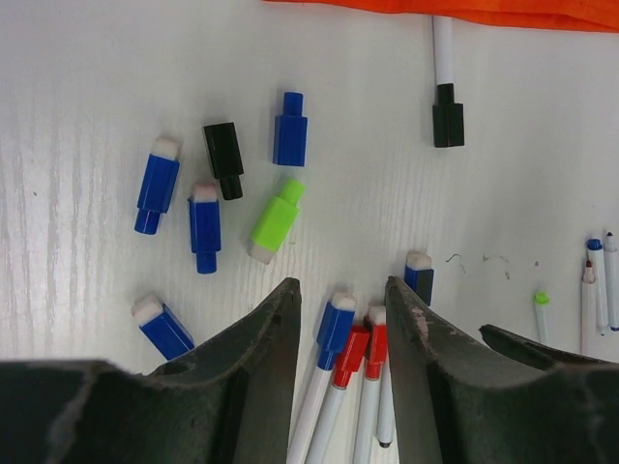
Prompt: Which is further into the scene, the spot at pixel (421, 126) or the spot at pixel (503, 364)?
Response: spot at pixel (421, 126)

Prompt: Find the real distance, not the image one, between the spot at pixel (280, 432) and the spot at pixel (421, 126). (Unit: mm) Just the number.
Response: 176

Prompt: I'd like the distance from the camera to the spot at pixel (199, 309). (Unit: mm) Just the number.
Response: 205

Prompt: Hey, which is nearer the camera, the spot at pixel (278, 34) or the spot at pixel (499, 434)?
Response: spot at pixel (499, 434)

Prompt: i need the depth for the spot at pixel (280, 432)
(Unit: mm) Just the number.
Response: 101

